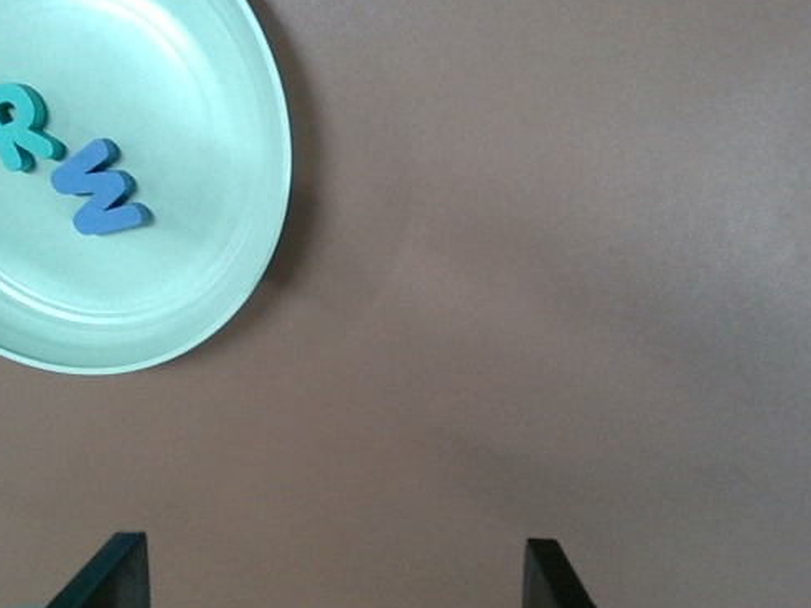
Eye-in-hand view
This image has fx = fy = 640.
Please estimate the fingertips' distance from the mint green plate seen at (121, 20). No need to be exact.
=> 23 cm
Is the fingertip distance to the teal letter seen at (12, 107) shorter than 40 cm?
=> yes
